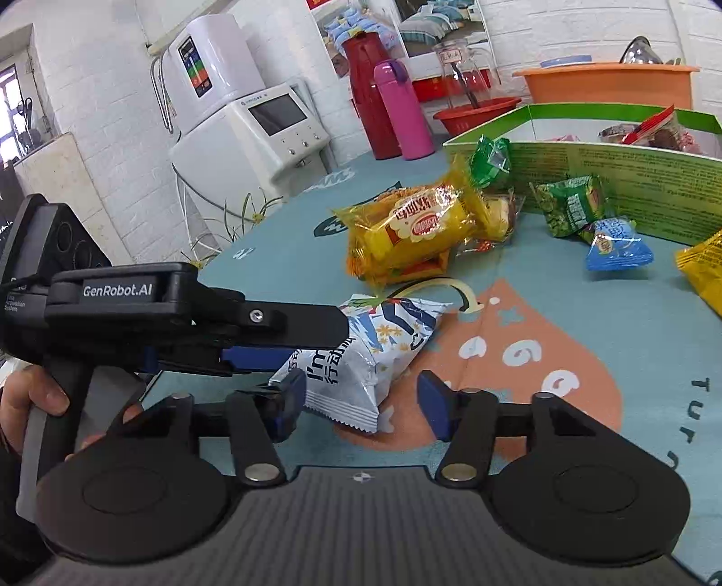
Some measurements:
### Check whether the distance from the camera to point (178, 194) exceeds 30 inches. Return a boolean.
true

### Check if point (377, 162) is closer to camera than point (301, 181). Return a boolean.
true

### Report the point-to-point distance between point (377, 162) and point (455, 54). I need it in inches.
about 11.3 inches

### Verify: point (410, 405) has smaller depth from the camera than point (455, 54). Return a boolean.
true

### Which of point (170, 236) and point (200, 164) is at the front, depth-wise?
point (200, 164)

### Point (301, 181) is how far from point (410, 405)? I need it in inches.
about 30.6 inches

